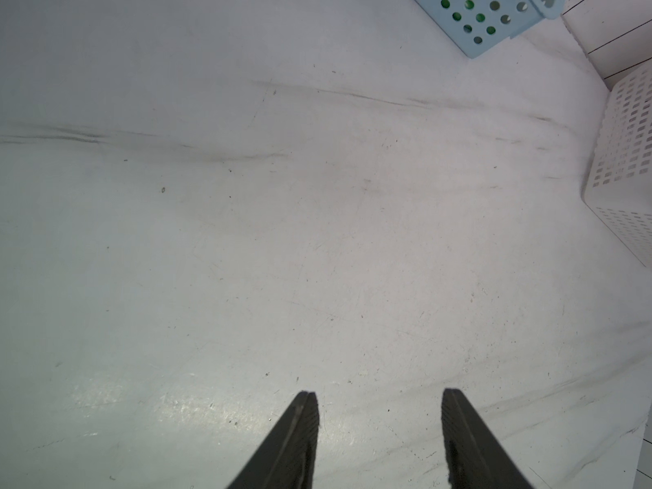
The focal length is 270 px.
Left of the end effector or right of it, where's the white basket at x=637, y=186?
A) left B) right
B
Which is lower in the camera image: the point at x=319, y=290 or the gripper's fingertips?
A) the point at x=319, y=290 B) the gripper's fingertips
B
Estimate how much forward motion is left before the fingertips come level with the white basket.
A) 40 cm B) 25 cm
B
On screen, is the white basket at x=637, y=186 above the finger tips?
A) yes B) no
A
